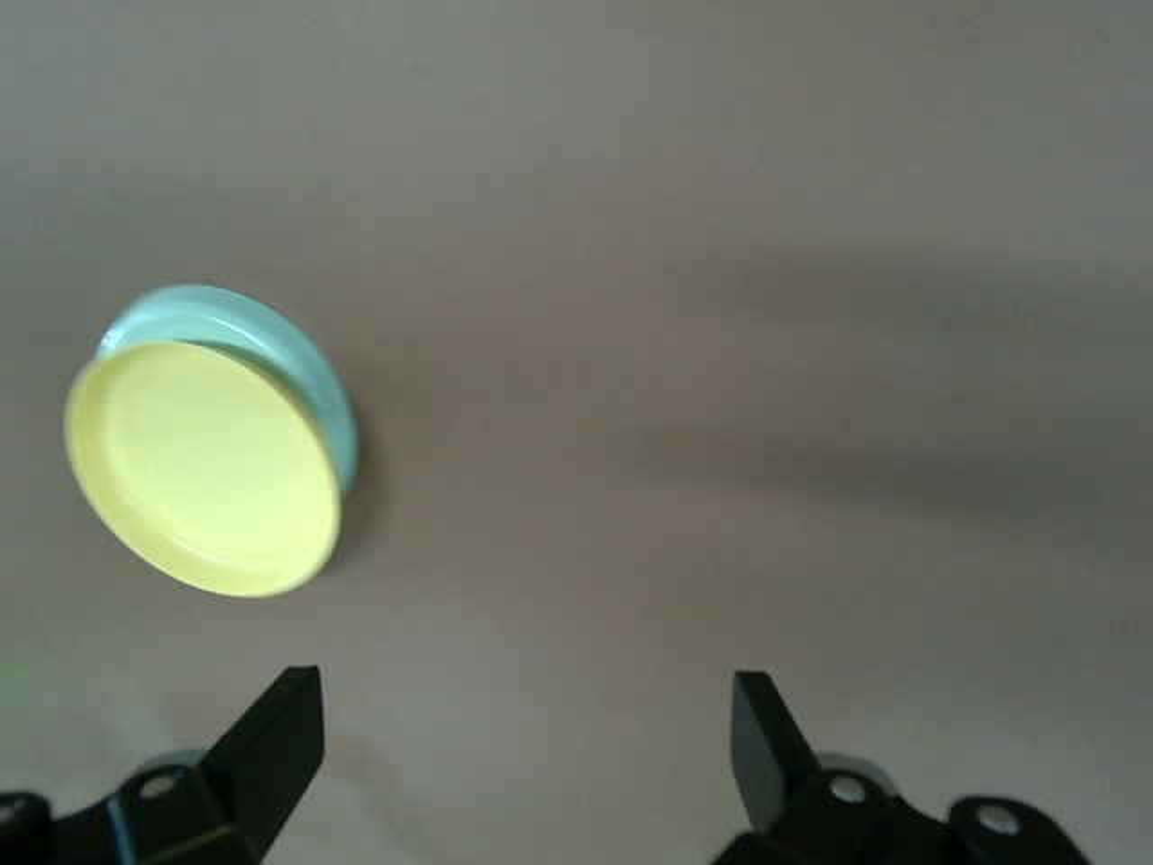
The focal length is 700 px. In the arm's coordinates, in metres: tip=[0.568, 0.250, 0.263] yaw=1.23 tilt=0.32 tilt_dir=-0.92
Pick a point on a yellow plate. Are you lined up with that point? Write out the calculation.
Yellow plate: pixel (202, 464)
Spot straight below the gripper: (639, 367)
Offset right in the image ≈ -0.281 m
Offset up in the image ≈ -0.068 m
Image right, in the arm's axes = (cos(yaw), sin(yaw)) = (cos(1.23), sin(1.23)) = (0.334, 0.942)
Image up, in the arm's axes = (-sin(yaw), cos(yaw)) = (-0.942, 0.334)
Move = offset right · image right + offset up · image up = -0.281 · (0.334, 0.942) + (-0.068) · (-0.942, 0.334) = (-0.030, -0.287) m
Goal = tip + move = (0.568, 0.250) + (-0.030, -0.287) = (0.538, -0.037) m
Length of the move = √((-0.030)² + (-0.287)²) = 0.289 m
Lined up (within 0.02 m)? 0.289 ≥ 0.02, so no
